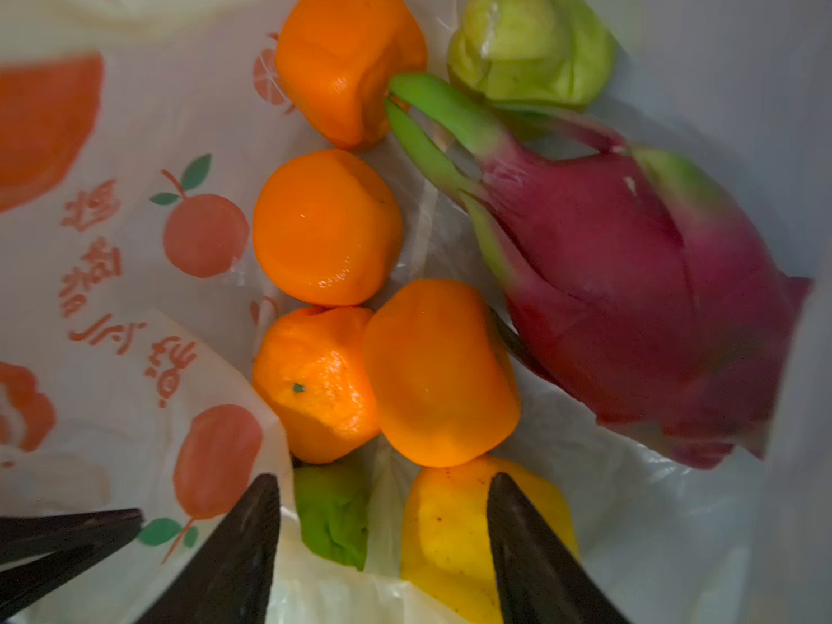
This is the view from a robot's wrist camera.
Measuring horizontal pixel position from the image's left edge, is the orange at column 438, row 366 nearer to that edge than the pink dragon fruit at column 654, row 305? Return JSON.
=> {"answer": "yes"}
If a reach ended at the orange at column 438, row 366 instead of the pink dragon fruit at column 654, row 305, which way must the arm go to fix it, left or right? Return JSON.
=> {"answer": "right"}
